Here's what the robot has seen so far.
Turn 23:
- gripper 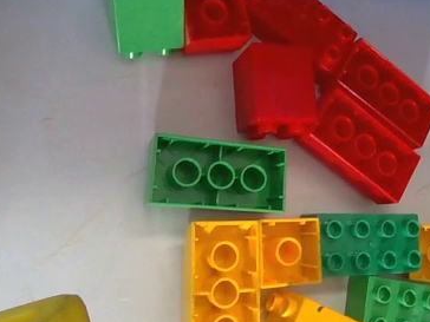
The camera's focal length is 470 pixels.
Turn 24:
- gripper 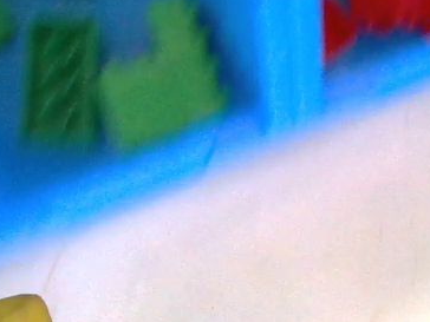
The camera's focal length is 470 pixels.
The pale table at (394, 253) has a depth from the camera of 24.9cm.
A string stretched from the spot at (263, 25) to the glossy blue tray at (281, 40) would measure 1.1cm.
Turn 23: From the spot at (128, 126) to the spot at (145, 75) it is 2.7cm.
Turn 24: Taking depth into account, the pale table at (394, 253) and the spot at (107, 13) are 20.5cm apart.
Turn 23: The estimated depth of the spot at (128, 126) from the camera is 22.9cm.
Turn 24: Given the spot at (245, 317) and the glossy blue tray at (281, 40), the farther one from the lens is the spot at (245, 317).
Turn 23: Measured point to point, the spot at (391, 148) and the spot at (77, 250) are 16.5cm apart.
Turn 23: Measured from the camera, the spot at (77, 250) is 21.6cm away.
